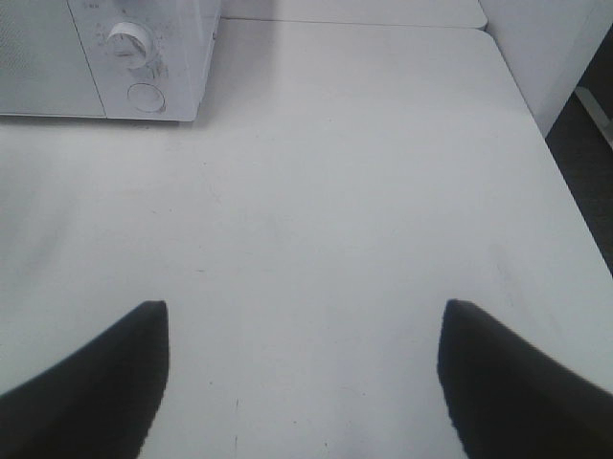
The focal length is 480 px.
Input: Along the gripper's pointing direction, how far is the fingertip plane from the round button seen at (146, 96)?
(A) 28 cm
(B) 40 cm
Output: (B) 40 cm
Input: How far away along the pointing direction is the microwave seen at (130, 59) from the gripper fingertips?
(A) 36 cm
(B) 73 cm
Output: (A) 36 cm
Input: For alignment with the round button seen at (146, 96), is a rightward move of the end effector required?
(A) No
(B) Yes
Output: (A) No
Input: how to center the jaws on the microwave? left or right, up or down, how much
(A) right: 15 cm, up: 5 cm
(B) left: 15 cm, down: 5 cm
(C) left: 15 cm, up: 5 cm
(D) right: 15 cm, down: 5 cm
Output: (C) left: 15 cm, up: 5 cm
